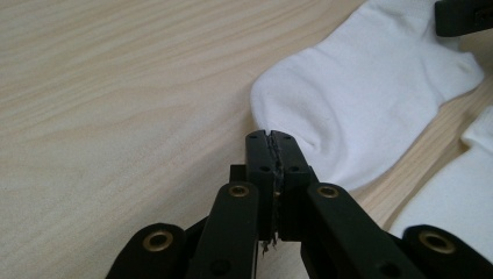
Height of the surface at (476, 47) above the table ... 0 cm
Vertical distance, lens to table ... 11 cm
